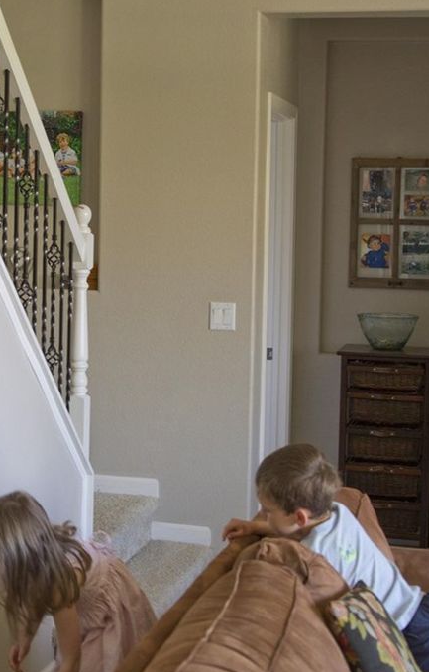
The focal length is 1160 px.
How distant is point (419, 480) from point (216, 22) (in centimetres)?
245

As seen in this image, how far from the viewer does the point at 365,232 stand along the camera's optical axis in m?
6.48

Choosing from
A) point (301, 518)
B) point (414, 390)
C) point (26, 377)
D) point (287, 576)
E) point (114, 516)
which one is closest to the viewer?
point (287, 576)

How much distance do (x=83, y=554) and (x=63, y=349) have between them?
6.32ft

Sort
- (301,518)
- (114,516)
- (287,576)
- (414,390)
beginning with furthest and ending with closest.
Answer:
1. (414,390)
2. (114,516)
3. (301,518)
4. (287,576)

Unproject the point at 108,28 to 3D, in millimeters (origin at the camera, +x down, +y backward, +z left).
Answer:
(-1394, -5300, 481)

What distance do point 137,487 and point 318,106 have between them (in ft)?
8.02

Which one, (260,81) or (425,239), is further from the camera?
(425,239)

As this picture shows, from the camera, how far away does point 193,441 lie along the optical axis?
532 centimetres

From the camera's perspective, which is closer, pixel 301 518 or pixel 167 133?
pixel 301 518

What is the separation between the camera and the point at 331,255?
21.5 ft

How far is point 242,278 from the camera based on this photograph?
17.2 feet

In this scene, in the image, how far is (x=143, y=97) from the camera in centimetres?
527

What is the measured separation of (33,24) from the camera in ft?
18.0

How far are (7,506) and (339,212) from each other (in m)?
4.19

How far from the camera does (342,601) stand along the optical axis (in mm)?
2365

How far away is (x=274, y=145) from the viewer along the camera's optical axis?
619 centimetres

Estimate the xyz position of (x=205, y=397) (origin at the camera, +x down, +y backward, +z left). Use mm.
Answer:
(283, -5295, 41)

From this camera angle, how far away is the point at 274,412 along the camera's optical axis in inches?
246

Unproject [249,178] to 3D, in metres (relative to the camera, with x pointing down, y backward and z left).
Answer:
(-0.70, -5.20, -0.15)

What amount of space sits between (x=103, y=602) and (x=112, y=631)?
0.08 metres

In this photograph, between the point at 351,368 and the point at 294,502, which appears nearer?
the point at 294,502

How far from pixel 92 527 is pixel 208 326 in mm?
1271
